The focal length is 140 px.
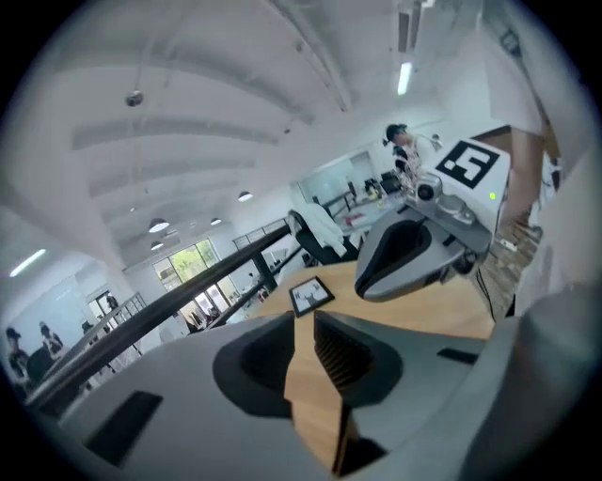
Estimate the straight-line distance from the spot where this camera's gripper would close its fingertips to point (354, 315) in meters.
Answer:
0.344

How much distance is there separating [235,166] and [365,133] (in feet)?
14.365

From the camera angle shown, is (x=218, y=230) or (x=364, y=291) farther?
(x=218, y=230)

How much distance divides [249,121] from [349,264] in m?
4.035

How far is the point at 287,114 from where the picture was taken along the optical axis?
9.882 feet

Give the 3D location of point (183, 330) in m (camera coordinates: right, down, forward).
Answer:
(-4.906, 3.760, 4.266)

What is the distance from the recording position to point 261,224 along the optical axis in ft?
18.729

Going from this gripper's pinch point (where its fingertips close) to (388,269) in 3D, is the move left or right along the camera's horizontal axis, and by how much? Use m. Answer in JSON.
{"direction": "right", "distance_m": 0.073}

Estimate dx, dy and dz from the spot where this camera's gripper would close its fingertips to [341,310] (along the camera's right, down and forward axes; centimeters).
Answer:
(12.0, 16.9, 30.2)

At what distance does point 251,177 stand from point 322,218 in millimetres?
5363

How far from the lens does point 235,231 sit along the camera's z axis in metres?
6.106

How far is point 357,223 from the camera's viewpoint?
1269mm

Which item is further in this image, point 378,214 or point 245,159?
point 245,159

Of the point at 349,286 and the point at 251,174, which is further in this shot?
the point at 251,174

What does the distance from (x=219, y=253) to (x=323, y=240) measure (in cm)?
613.9

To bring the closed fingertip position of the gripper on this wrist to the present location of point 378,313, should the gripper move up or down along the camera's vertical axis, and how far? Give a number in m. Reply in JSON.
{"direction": "down", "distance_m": 0.150}

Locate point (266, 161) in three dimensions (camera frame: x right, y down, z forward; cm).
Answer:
(-134.2, -306.9, 493.8)

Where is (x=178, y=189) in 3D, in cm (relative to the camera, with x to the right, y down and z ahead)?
(-396.1, -165.2, 353.8)

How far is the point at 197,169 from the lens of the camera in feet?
11.060

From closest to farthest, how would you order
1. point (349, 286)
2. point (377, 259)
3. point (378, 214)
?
point (377, 259)
point (349, 286)
point (378, 214)

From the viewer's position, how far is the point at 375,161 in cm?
377.0

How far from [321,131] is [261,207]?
3.630 meters

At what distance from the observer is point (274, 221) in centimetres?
559.4

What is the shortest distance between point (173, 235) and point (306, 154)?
5879mm

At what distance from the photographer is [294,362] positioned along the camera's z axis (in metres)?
0.299

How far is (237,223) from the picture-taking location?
605.4 centimetres

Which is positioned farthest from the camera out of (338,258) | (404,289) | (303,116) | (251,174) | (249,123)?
(251,174)
